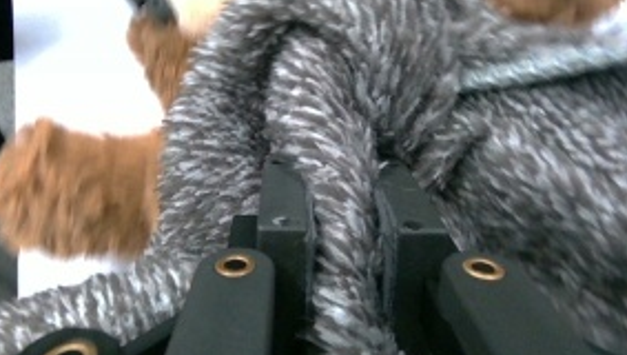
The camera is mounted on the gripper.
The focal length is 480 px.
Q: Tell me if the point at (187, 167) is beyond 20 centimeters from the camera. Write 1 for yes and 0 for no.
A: 0
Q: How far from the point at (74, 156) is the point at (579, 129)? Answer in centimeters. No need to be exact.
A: They're about 15 centimeters apart.
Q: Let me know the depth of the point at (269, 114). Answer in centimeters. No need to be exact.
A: Roughly 10 centimeters from the viewpoint.
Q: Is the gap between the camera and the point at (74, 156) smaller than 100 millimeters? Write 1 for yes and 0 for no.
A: 0
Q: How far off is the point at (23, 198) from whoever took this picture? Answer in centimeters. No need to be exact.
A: Somewhere near 16 centimeters.
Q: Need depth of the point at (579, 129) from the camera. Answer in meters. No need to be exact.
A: Somewhere near 0.10 meters.
